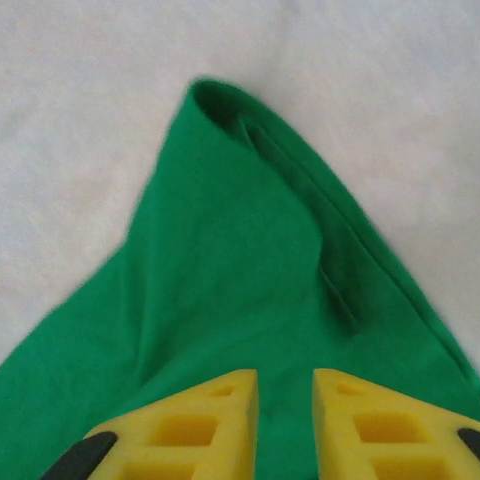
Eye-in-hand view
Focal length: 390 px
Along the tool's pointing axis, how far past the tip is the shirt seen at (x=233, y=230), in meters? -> About 0.076 m
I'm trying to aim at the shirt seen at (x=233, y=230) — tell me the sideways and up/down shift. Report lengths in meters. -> 0.020 m to the left and 0.006 m up
